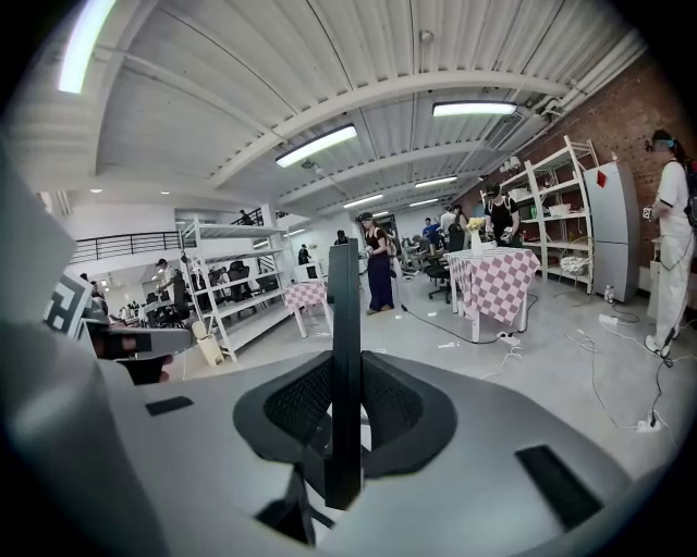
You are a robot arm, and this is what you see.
Question: In this picture, how far from the camera is the spot at (x=268, y=222) in feet? Round it. Leave out the unit.
Answer: 12

Question: Taking depth into account, what's the distance between the spot at (x=242, y=317) and the spot at (x=403, y=336) in feet? Round it. Leave out the unit.
Answer: 10

Question: Identify whichever of the spot at (x=242, y=317) and the spot at (x=431, y=130) lies farther from the camera.
Answer: spot at (x=242, y=317)

